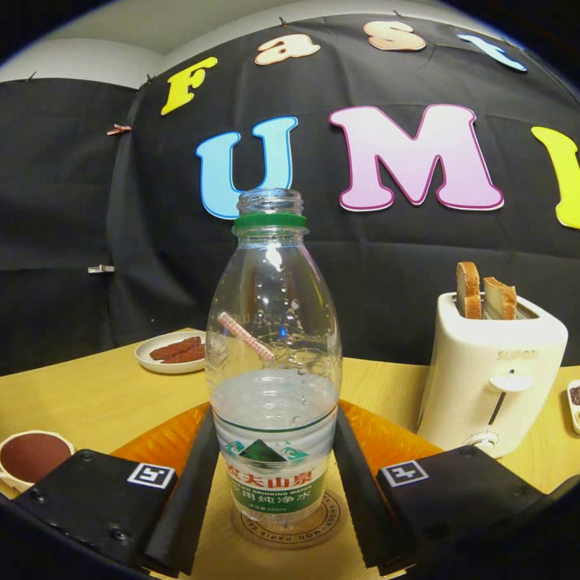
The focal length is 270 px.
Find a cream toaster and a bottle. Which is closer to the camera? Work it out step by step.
Cream toaster: pixel (496, 356), depth: about 14.1 cm
Bottle: pixel (272, 333), depth: about 9.9 cm
Comparison: 9.9 < 14.1
Answer: bottle
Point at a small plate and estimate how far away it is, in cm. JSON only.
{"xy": [166, 368], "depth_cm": 44.0}
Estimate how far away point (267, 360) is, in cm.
9.8
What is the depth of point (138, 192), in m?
0.843
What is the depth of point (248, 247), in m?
0.108
